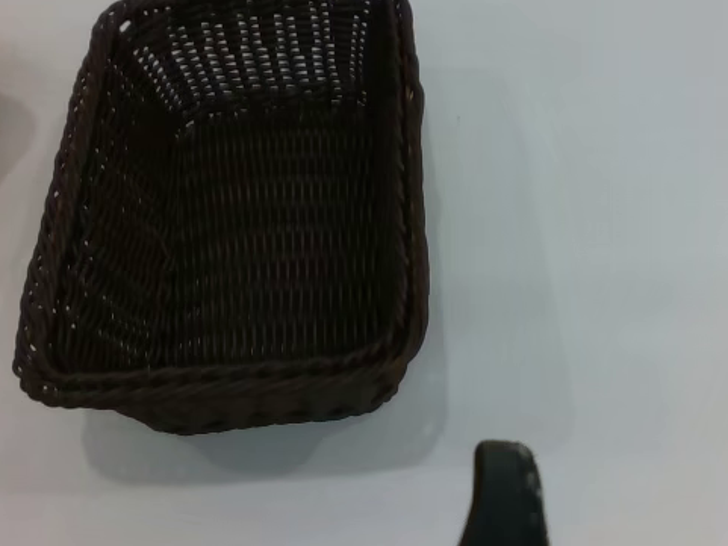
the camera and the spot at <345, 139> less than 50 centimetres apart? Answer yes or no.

no

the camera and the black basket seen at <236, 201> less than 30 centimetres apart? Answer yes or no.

no

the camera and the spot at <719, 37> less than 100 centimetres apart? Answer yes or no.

yes

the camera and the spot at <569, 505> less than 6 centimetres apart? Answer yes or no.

no

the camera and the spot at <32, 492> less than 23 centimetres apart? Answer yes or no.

no

